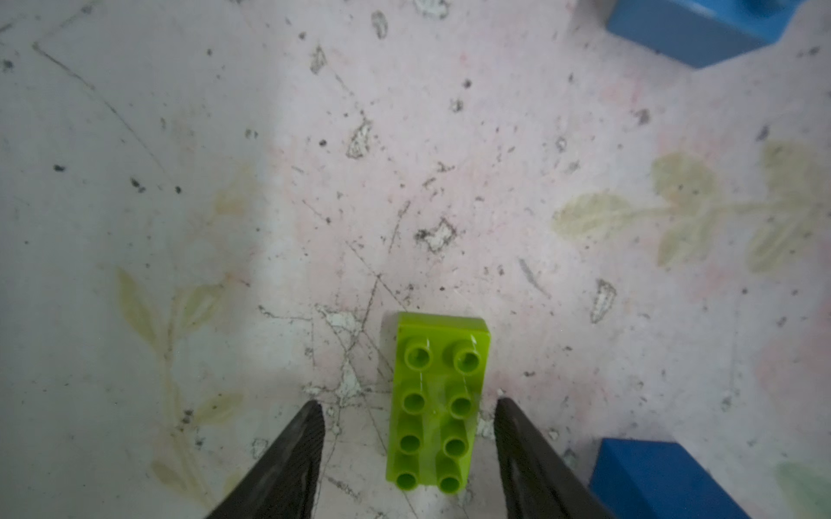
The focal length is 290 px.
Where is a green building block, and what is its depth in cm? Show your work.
Position in the image: (442, 347)
Opposite edges: (430, 485), (445, 316)
Apparent size = √((445 − 430)² + (485 − 316)²) = 170 px
True size ≈ 6.2 cm
Depth = focal length × true size / apparent size = 290 × 6.2 / 170 = 10.6 cm
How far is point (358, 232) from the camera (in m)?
0.099
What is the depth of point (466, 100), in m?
0.089
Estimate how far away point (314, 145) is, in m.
0.093
